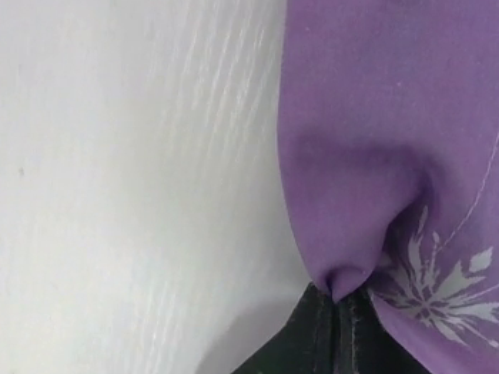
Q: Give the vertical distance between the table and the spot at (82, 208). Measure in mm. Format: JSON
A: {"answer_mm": 0}
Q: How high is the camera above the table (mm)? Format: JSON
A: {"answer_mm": 115}
